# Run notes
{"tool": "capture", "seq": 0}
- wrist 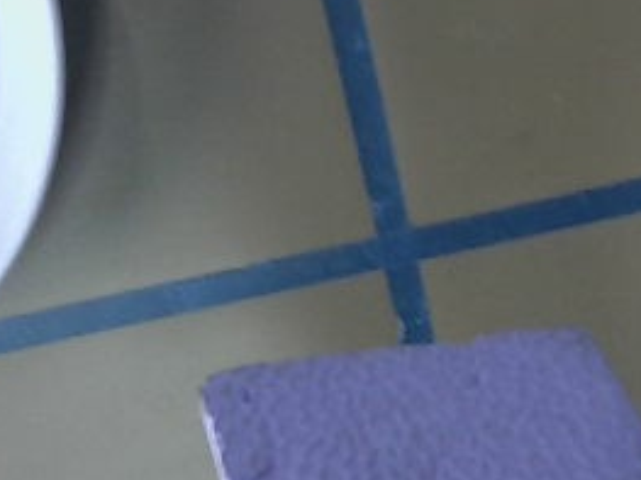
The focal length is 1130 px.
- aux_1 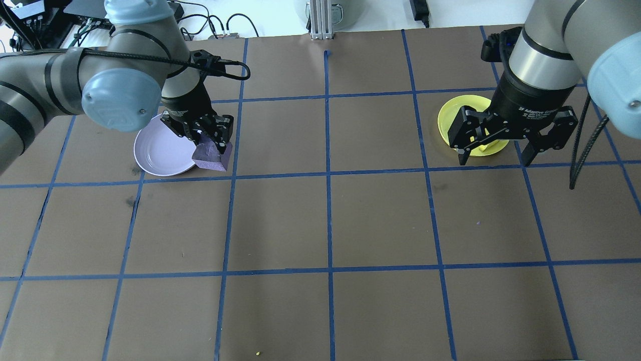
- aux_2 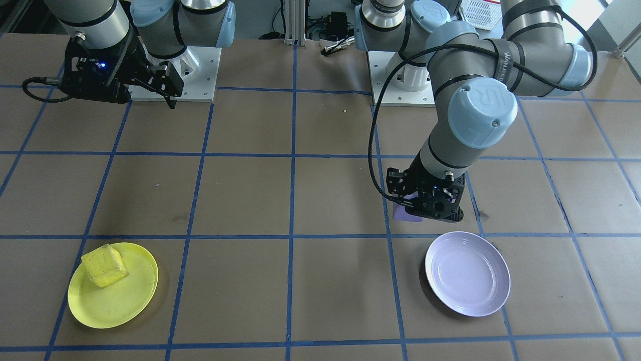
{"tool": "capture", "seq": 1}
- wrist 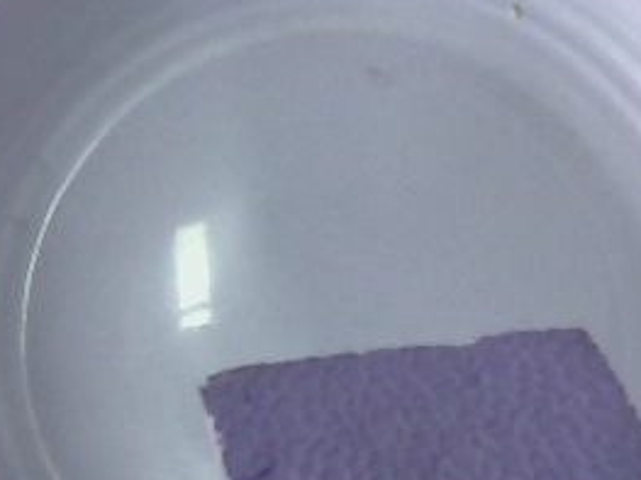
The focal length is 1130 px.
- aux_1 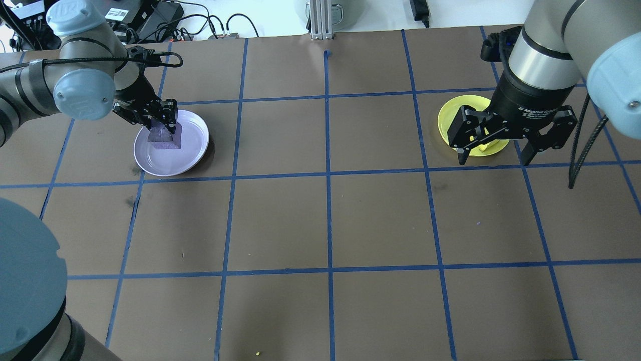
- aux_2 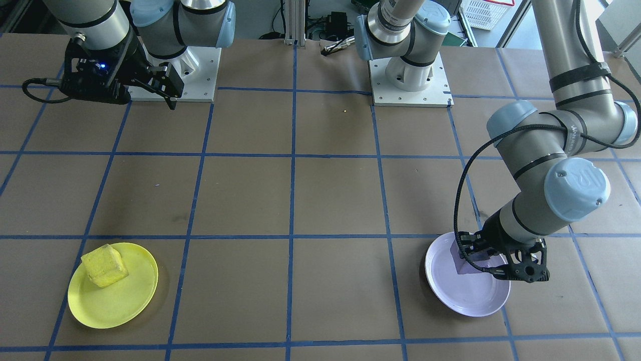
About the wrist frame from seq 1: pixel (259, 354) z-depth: 241 millimeters.
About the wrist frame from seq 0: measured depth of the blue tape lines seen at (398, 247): 315 millimeters.
